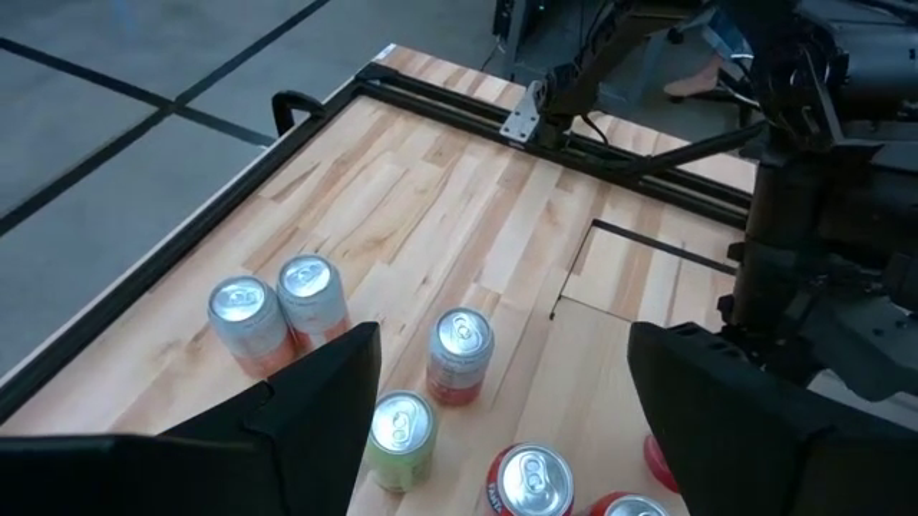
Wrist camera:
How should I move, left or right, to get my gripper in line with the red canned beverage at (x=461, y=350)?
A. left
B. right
A
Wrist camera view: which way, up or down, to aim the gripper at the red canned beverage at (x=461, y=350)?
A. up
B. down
B
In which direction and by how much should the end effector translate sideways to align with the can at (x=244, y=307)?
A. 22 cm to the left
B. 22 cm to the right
A
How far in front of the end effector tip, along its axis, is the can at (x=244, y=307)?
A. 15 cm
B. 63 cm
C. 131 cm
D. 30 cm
D
